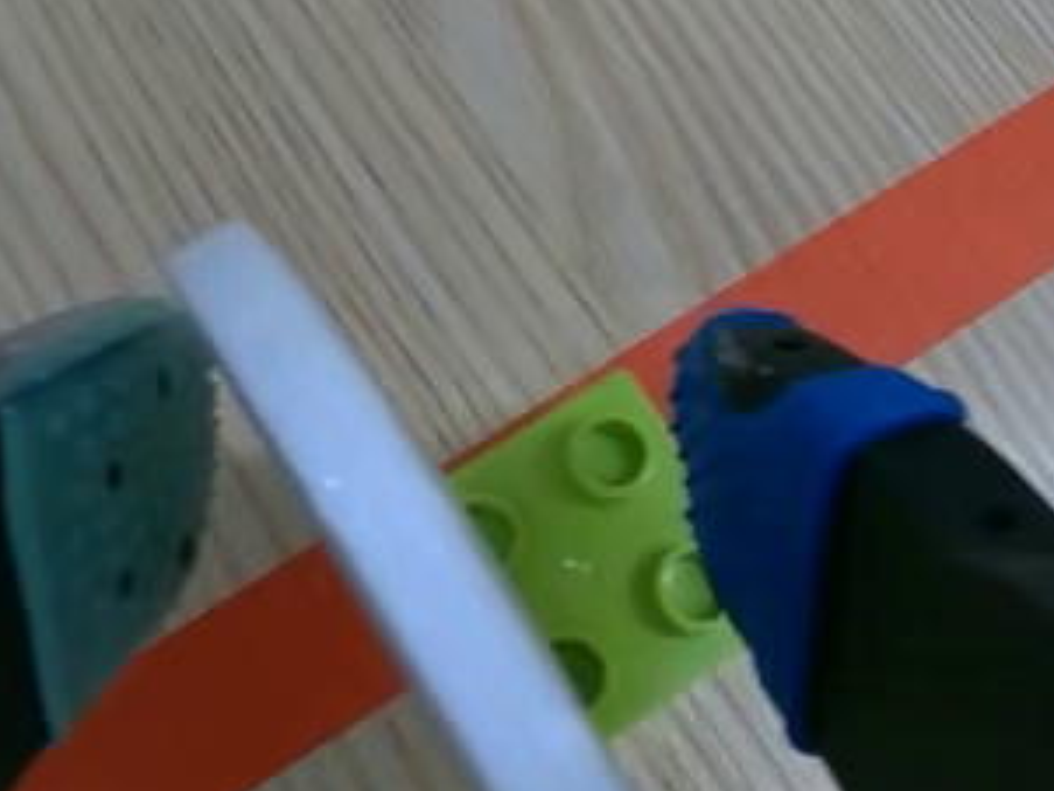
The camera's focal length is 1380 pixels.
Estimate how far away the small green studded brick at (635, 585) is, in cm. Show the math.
Actual span ≈ 3.4 cm
Edges: (537, 421), (692, 679)
Apparent span = sqrt((692 - 537)^2 + (679 - 421)^2) = 301 px
Depth = focal length * actual span / apparent span = 1380 * 3.4 / 301 = 15.6 cm
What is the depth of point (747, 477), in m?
0.123
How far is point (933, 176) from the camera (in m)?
0.177
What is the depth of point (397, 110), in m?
0.176
